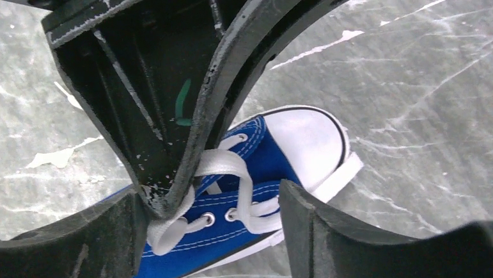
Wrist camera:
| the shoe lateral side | right |
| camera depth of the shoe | 19.0 cm |
